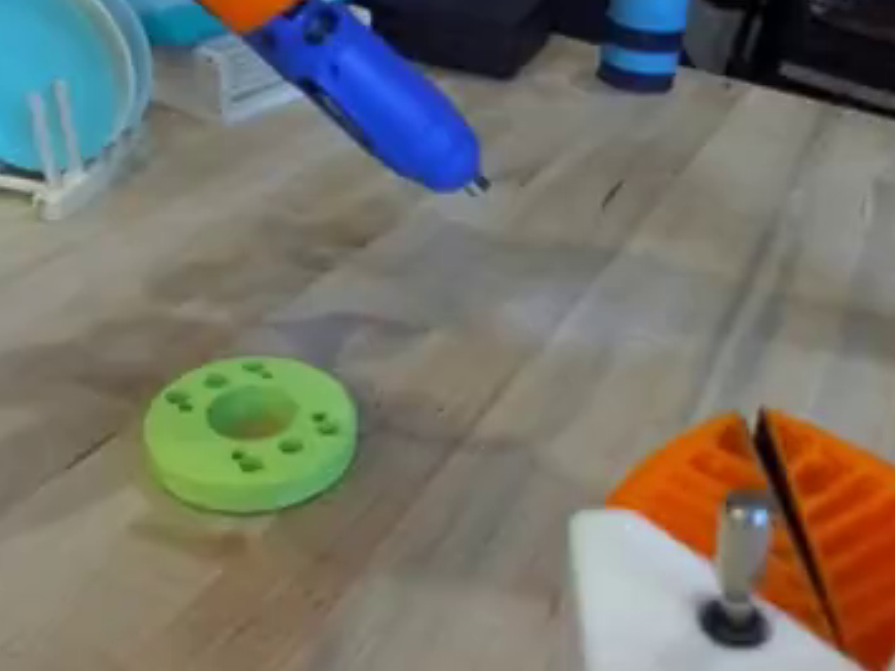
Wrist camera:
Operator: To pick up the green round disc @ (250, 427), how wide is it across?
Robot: Around 8.6 centimetres
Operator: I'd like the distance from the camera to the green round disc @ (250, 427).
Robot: Around 41.3 centimetres
